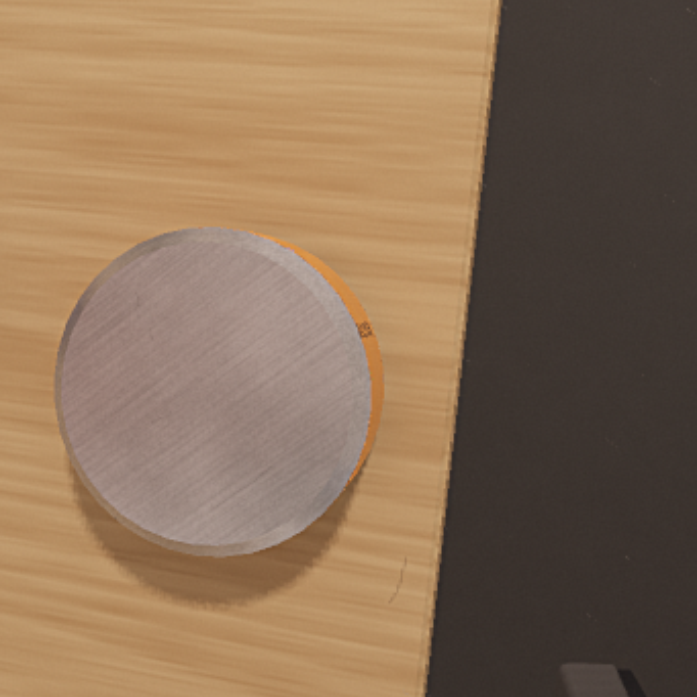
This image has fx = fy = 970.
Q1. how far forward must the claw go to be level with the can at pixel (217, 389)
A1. 4.3 inches

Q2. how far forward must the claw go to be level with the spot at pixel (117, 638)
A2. 4.6 inches

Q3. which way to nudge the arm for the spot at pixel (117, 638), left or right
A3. Left

